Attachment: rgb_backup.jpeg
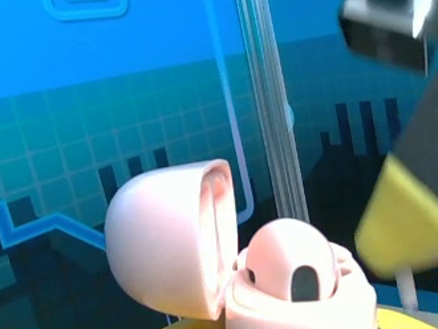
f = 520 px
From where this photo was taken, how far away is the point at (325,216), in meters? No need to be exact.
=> 0.87 metres
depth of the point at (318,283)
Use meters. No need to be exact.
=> 0.06 metres
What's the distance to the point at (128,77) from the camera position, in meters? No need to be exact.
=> 0.70 metres
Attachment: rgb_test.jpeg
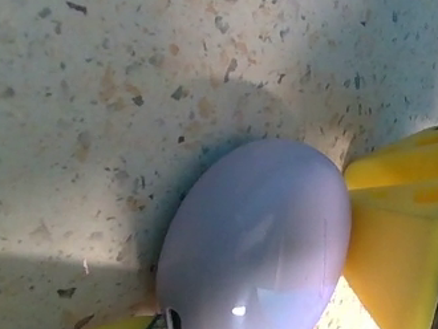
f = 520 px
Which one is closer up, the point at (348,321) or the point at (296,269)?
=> the point at (296,269)
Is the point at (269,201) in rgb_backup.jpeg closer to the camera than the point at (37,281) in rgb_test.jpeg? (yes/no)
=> no
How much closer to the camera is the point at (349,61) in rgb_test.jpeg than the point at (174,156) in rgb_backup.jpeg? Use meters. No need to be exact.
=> 0.61 metres
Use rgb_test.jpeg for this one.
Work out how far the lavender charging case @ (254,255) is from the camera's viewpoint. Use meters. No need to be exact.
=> 0.09 metres
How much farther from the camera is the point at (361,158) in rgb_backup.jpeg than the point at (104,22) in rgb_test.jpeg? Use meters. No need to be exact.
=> 0.71 metres
